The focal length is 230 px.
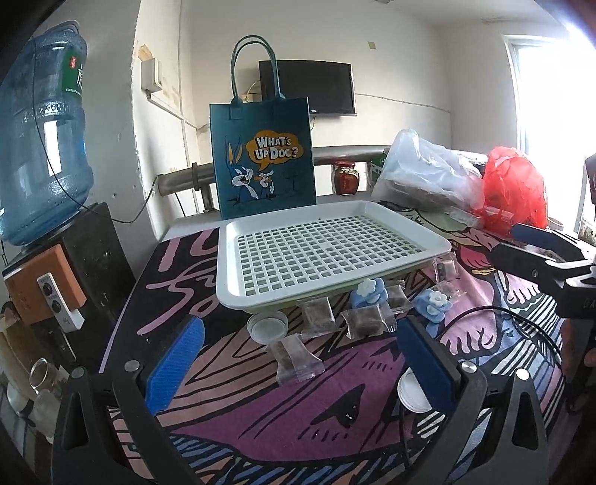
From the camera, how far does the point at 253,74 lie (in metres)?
1.254

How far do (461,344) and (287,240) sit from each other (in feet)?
0.971

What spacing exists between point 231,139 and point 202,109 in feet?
3.949

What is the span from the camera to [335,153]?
0.668 meters

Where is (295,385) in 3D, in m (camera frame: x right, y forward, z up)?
(-0.003, 0.163, -0.109)

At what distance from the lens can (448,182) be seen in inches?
18.34

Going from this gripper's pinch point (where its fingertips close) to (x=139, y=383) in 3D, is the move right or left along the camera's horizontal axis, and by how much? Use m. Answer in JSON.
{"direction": "left", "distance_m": 0.053}

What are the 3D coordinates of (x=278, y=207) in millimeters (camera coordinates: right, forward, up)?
(-54, 584, 110)

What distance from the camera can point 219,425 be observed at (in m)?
0.127

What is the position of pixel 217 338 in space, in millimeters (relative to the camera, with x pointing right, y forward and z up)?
(-83, 211, -90)

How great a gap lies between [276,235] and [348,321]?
0.236m

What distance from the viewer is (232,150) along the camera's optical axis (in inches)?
19.78

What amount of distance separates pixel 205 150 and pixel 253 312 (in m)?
1.569

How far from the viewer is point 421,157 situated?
449mm

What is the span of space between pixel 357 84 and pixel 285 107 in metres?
1.520

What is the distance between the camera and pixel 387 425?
0.120m

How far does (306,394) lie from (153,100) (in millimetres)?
737

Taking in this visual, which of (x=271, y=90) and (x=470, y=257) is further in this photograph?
(x=271, y=90)

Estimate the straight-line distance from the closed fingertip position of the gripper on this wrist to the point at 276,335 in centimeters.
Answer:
9.4

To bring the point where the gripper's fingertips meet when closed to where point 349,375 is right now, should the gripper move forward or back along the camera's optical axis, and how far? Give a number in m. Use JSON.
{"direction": "forward", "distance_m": 0.035}

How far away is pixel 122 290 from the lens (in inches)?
14.66

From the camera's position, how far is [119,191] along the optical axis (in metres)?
0.404

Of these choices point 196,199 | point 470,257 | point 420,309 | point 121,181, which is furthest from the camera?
point 196,199

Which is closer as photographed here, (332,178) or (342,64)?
(332,178)

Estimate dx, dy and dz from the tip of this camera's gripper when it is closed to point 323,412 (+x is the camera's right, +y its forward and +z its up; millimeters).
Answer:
(19, 8, -85)

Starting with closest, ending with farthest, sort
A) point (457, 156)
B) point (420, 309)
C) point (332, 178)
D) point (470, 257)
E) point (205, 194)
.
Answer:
point (420, 309)
point (470, 257)
point (457, 156)
point (205, 194)
point (332, 178)

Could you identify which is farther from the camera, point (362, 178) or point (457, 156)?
point (362, 178)
